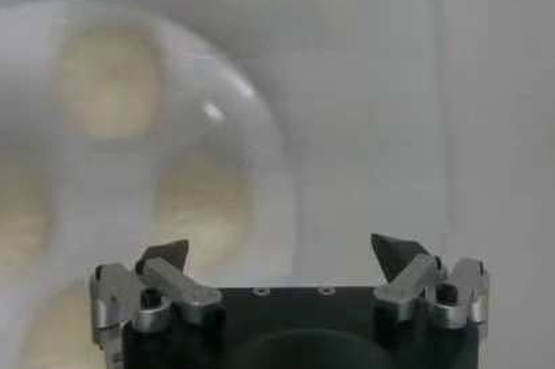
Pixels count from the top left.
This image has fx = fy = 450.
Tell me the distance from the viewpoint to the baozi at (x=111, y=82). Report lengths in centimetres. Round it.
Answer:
Roughly 34 centimetres
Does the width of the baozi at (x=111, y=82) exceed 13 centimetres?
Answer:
No
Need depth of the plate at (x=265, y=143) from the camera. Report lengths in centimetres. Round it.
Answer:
Roughly 38 centimetres
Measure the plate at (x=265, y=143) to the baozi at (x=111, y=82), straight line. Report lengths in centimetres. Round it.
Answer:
Roughly 13 centimetres
